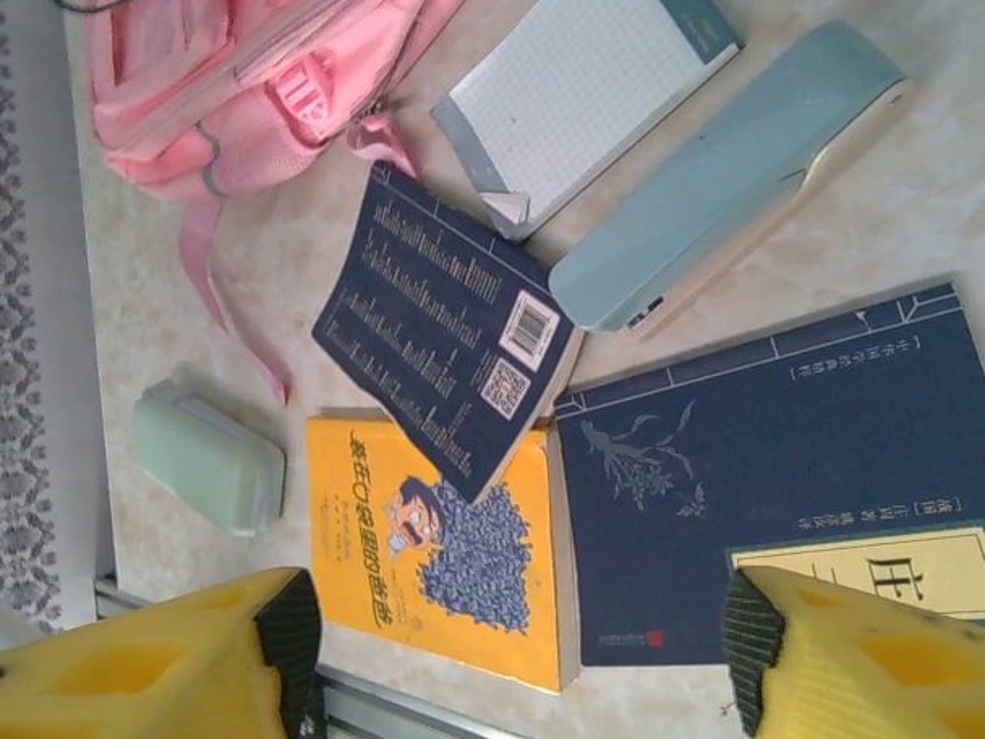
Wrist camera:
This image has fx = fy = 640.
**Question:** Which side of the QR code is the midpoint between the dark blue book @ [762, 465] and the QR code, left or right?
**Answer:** right

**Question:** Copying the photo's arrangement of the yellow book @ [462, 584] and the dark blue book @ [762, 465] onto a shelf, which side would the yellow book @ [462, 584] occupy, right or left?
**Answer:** left

